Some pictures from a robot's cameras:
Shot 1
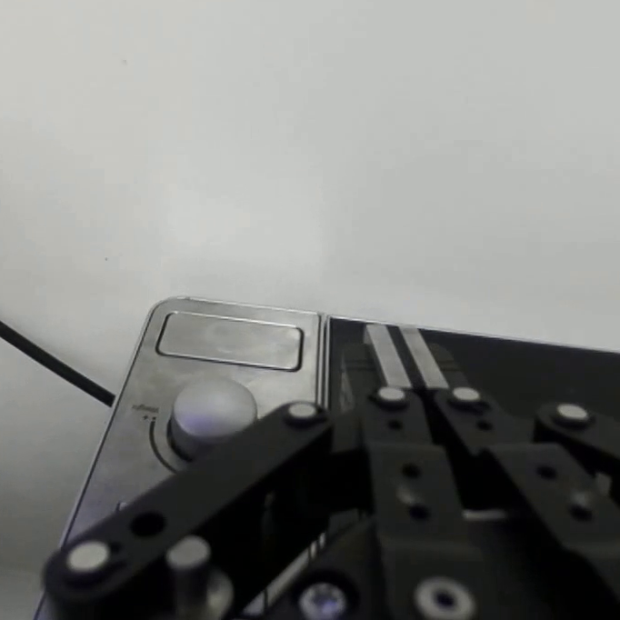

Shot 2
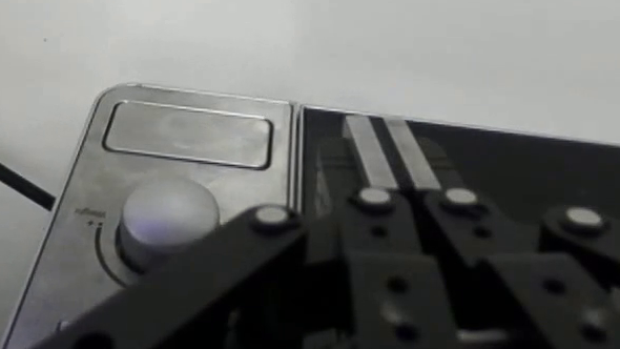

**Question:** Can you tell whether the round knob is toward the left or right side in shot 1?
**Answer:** Left.

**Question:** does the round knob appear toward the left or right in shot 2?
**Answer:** Left.

